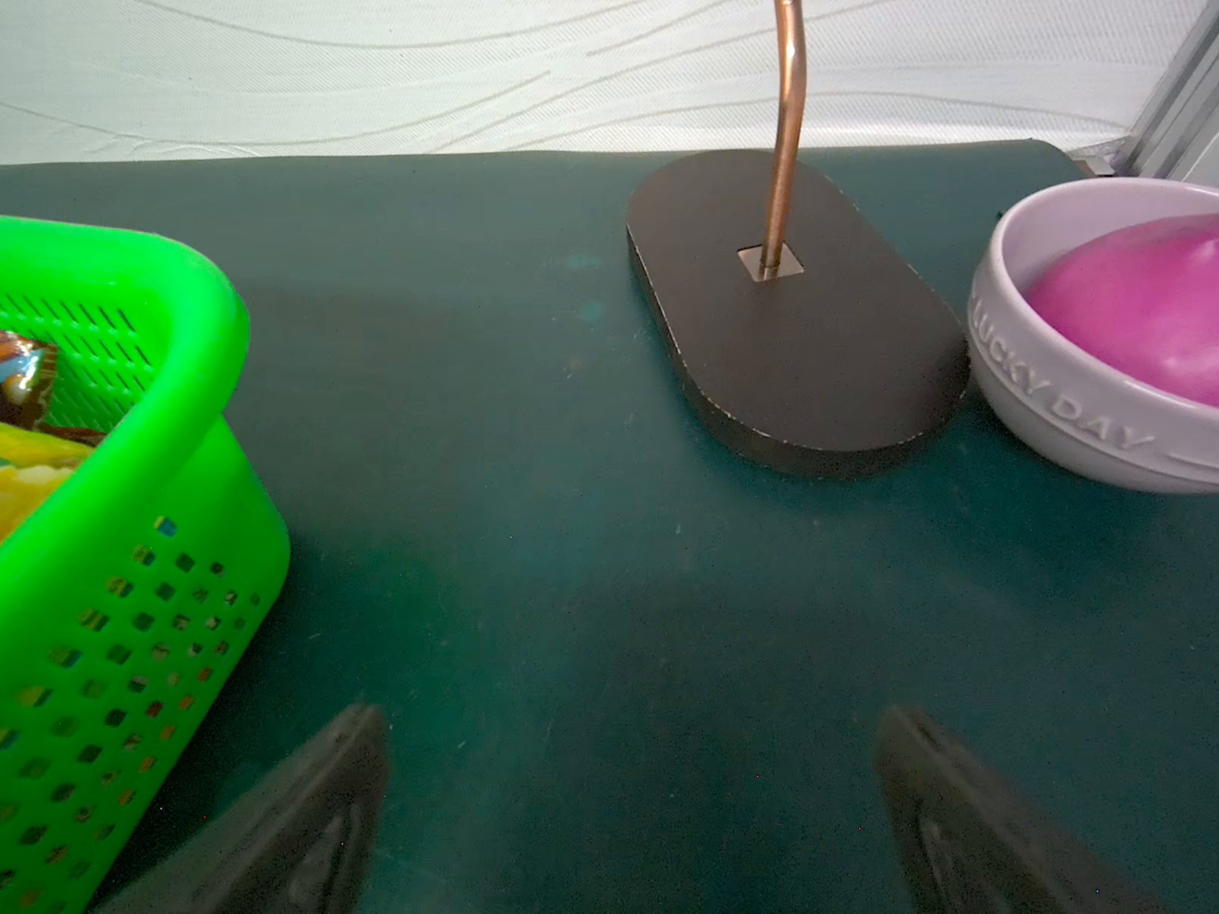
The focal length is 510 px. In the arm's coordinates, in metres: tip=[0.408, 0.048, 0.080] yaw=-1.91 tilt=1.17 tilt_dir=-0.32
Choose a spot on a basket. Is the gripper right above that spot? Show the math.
Basket: at (112, 632)
Where the gripper would land: (636, 811)
Offset right in the image ≈ -0.124 m
Offset up in the image ≈ 0.024 m
Image right, in the arm's axes = (cos(yaw), sin(yaw)) = (cos(-1.91), sin(-1.91)) = (-0.333, -0.943)
Image up, in the arm's axes = (-sin(yaw), cos(yaw)) = (0.943, -0.333)
Move = offset right · image right + offset up · image up = -0.124 · (-0.333, -0.943) + 0.024 · (0.943, -0.333) = (0.064, 0.109) m
Goal = tip + move = (0.408, 0.048) + (0.064, 0.109) = (0.472, 0.157) m
Length of the move = √(0.064² + 0.109²) = 0.126 m
Lined up (within 0.02 m)? 0.126 ≥ 0.02, so no
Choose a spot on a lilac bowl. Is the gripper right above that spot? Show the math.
Lilac bowl: at (1063, 413)
Where the gripper would land: (636, 811)
Offset right in the image ≈ 0.138 m
Offset up in the image ≈ 0.093 m
Image right, in the arm's axes = (cos(yaw), sin(yaw)) = (cos(-1.91), sin(-1.91)) = (-0.333, -0.943)
Image up, in the arm's axes = (-sin(yaw), cos(yaw)) = (0.943, -0.333)
Move = offset right · image right + offset up · image up = 0.138 · (-0.333, -0.943) + 0.093 · (0.943, -0.333) = (0.042, -0.161) m
Goal = tip + move = (0.408, 0.048) + (0.042, -0.161) = (0.450, -0.113) m
Length of the move = √(0.042² + (-0.161)²) = 0.166 m
Lined up (within 0.02 m)? 0.166 ≥ 0.02, so no
